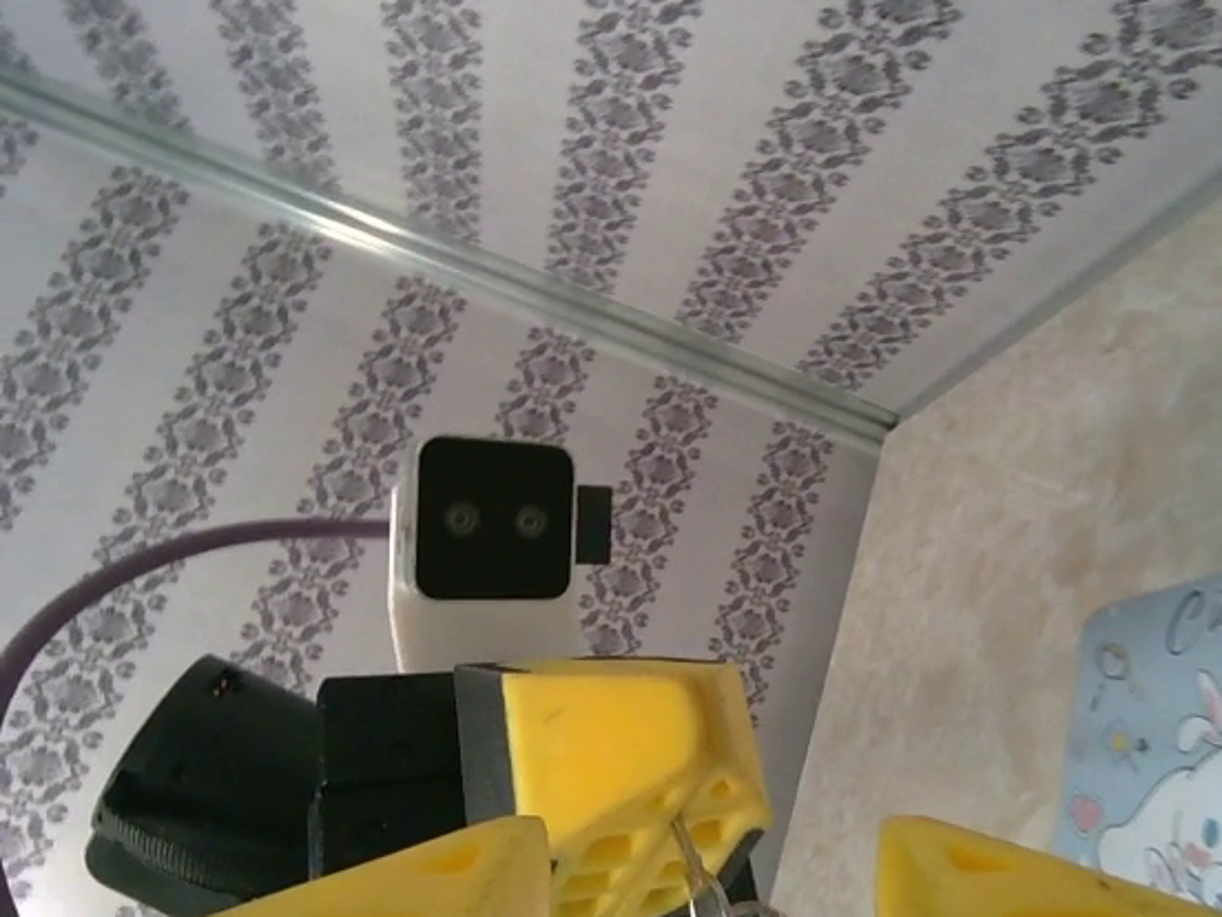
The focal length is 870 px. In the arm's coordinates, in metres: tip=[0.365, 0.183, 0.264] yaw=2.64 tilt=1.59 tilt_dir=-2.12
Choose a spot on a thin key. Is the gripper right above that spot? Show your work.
Thin key: at (702, 873)
Going straight down, the gripper lands: right of the image
Gap right in the image ≈ -0.052 m
Gap up in the image ≈ 0.054 m
Image right, in the arm's axes = (cos(yaw), sin(yaw)) = (cos(2.64), sin(2.64)) = (-0.877, 0.481)
Image up, in the arm's axes = (-sin(yaw), cos(yaw)) = (-0.481, -0.877)
Move = gap right · image right + gap up · image up = -0.052 · (-0.877, 0.481) + 0.054 · (-0.481, -0.877) = (0.020, -0.072) m
Target = tip + move = (0.365, 0.183) + (0.020, -0.072) = (0.385, 0.111) m
Length of the move = √(0.020² + (-0.072)²) = 0.075 m
Lined up (within 0.02 m)? 0.075 ≥ 0.02, so no
